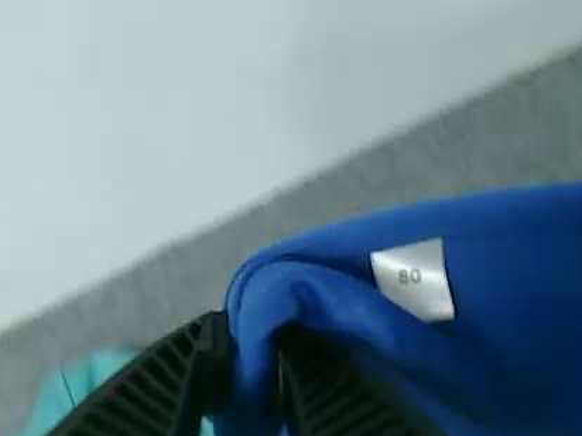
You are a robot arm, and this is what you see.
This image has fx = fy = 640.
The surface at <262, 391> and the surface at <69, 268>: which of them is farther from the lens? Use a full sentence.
In this photo, of the surface at <262, 391> and the surface at <69, 268>, the more distant one is the surface at <69, 268>.
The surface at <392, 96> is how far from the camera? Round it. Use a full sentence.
The camera's distance to the surface at <392, 96> comes out to 51 cm.
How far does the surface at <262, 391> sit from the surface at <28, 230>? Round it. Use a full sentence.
A string stretched from the surface at <28, 230> to the surface at <262, 391> would measure 41 cm.
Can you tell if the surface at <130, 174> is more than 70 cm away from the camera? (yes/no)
No
